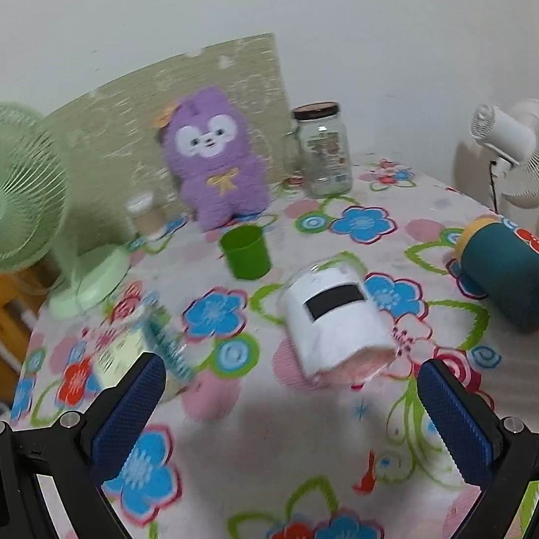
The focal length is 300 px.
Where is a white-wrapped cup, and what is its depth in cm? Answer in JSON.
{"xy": [336, 319], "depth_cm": 19.3}
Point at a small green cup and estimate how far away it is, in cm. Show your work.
Location: (246, 251)
Edges: (226, 258), (266, 248)
Span in pixels = sqrt((266 - 226)**2 + (258 - 248)**2) = 41 px
True span ~ 4.6 cm
Depth = focal length * true span / span in pixels = 300 * 4.6 / 41 = 33.7 cm
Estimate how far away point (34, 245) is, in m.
0.280
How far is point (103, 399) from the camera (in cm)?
7.5
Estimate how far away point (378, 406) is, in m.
0.198
